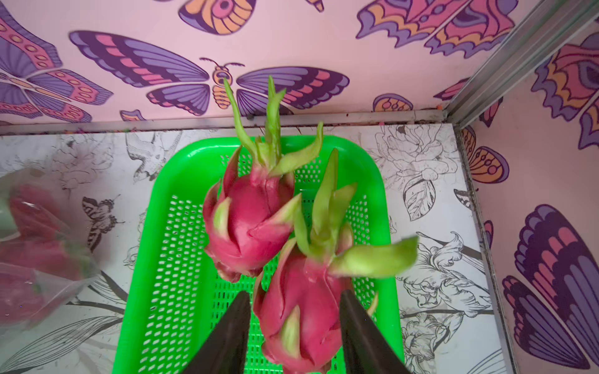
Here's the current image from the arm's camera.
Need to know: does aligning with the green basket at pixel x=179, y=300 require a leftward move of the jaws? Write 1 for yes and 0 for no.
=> 1
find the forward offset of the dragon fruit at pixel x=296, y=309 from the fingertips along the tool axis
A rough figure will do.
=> 4 cm or so.
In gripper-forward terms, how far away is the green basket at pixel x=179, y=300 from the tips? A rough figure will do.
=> Close to 11 cm.
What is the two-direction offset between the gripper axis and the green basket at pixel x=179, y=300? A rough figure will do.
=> It's 14 cm left and 15 cm down in the gripper's frame.
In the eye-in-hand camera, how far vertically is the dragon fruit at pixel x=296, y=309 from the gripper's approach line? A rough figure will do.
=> Offset is 6 cm down.
